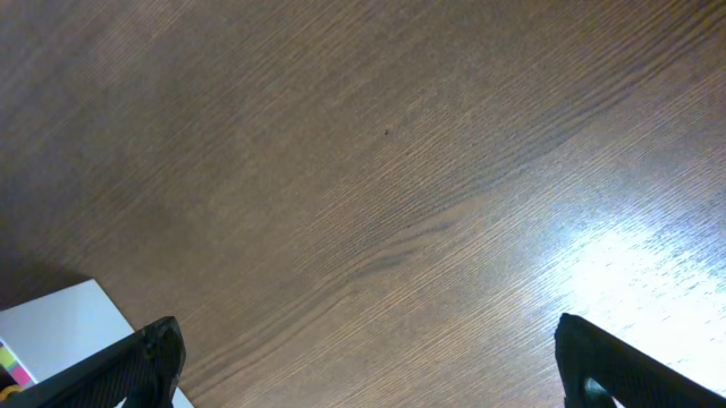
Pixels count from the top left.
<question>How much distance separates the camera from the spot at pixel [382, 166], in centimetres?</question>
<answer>About 30.5 centimetres from the camera.</answer>
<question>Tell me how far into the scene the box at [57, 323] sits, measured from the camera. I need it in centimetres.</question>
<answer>Its depth is about 28.1 centimetres.</answer>
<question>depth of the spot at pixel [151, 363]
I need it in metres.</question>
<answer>Depth: 0.082 metres.</answer>
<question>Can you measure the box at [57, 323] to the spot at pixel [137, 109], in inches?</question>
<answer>It comes to 7.2 inches.</answer>
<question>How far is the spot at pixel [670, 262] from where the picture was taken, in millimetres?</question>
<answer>About 292 millimetres from the camera.</answer>
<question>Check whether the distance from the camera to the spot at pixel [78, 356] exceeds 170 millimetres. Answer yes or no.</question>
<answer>Yes</answer>
